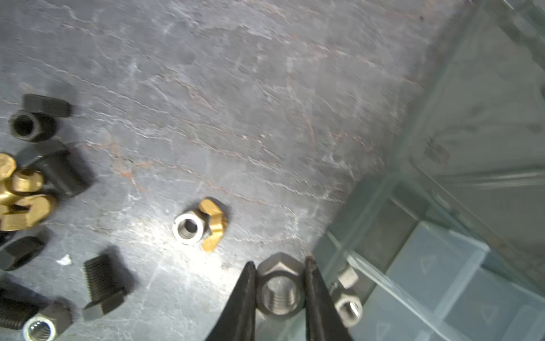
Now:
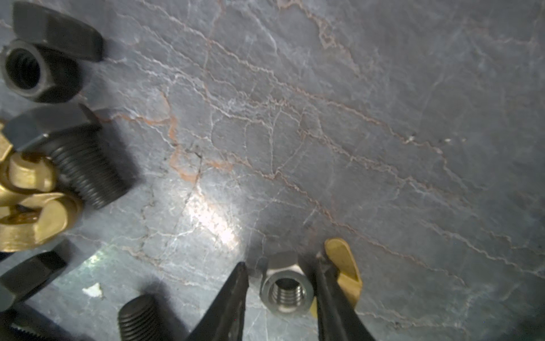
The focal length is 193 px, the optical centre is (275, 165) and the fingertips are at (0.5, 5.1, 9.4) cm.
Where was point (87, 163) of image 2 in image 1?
[61, 172]
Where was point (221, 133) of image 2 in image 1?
[143, 147]
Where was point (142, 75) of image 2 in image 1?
[94, 121]
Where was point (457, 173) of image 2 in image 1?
[271, 151]
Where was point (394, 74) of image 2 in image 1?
[229, 107]
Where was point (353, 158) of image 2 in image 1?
[217, 150]
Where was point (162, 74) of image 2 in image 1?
[106, 119]
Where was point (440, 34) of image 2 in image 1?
[247, 87]
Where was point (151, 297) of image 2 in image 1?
[106, 255]
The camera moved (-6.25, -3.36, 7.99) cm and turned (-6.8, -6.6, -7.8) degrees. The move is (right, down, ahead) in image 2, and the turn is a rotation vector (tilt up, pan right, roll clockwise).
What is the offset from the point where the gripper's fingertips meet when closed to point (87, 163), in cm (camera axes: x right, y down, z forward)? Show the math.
Match in image 1: (61, 172)
Lens distortion: small
Corrected for the turn = (61, 172) rotated by (6.8, 6.6, 7.8) degrees = (106, 125)
Disparity in y = 125 - 163 = -38 px
Pixels from centre = 125 - 165 = -40 px
Depth = (focal length * move down - pixels from centre * move ahead) / disparity = (193 * (-3.36) - (-40) * 7.99) / (-38) = (-648.48 - (-319.6)) / (-38) = -328.88 / (-38) = 8.7 cm
Right of the camera = (x - centre x) * depth / focal length = (87 - 275) * 8.7 / 193 = -8.5 cm
Down from the camera = (y - centre y) * depth / focal length = (163 - 165) * 8.7 / 193 = -0.1 cm
Offset = (right, down, depth) - fingertips = (-8.5, -0.1, 8.7) - (0.5, 5.1, 9.4) = (-9.0, -5.2, -0.7) cm
If I closed now, would that point be between the fingertips? no
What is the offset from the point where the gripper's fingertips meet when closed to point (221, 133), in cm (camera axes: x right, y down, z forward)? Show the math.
Match in image 1: (143, 147)
Lens distortion: small
Corrected for the turn = (143, 147) rotated by (6.8, 6.6, 7.8) degrees = (176, 110)
Disparity in x = 176 - 221 = -45 px
Pixels from centre = 176 - 275 = -99 px
Depth = (focal length * move right - pixels from centre * move ahead) / disparity = (193 * (-6.25) - (-99) * 7.99) / (-45) = (-1206.25 - (-791.01)) / (-45) = -415.24 / (-45) = 9.2 cm
Right of the camera = (x - centre x) * depth / focal length = (221 - 275) * 9.2 / 193 = -2.6 cm
Down from the camera = (y - centre y) * depth / focal length = (133 - 165) * 9.2 / 193 = -1.5 cm
Offset = (right, down, depth) - fingertips = (-2.6, -1.5, 9.2) - (0.5, 5.1, 9.4) = (-3.1, -6.6, -0.2) cm
If I closed now, would that point be between the fingertips? no
